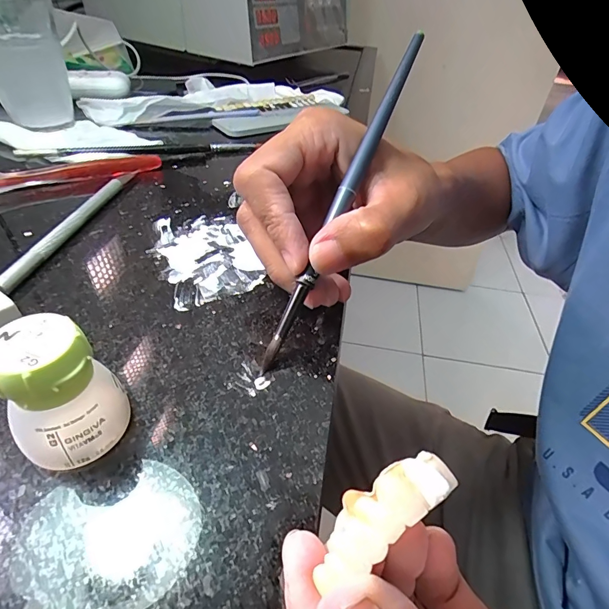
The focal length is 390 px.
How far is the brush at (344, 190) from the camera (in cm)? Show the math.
Edges: (419, 32), (265, 373)
Actual size across the line of sight ≈ 16.3 cm
Size in pixels = √((419 - 265)² + (373 - 32)²) = 374 px
Distance from the camera = focal length · actual size / size in pixels = 390 · 16.3 / 374 = 17.0 cm
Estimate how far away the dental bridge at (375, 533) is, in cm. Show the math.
Edges: (312, 578), (436, 455)
Actual size across the line of sight ≈ 4.2 cm
Size in pixels = √((436 - 312)² + (578 - 455)²) = 175 px
Distance from the camera = focal length · actual size / size in pixels = 390 · 4.2 / 175 = 9.4 cm
